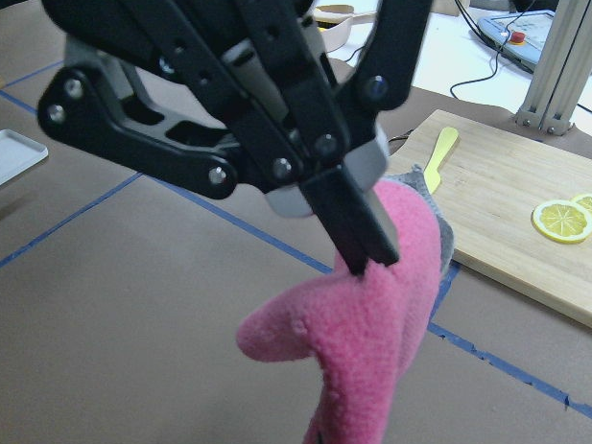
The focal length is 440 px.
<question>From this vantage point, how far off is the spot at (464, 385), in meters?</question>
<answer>0.364 meters.</answer>
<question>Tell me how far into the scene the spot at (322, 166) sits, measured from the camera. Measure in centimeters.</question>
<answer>13.2 centimeters.</answer>
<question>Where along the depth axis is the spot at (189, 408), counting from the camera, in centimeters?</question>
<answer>36.1 centimeters.</answer>
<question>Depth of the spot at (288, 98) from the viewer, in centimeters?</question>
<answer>11.8 centimeters.</answer>
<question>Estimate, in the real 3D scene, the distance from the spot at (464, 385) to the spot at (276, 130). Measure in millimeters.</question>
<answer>321 millimeters.</answer>
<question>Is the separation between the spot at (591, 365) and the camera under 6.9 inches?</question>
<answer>No.</answer>
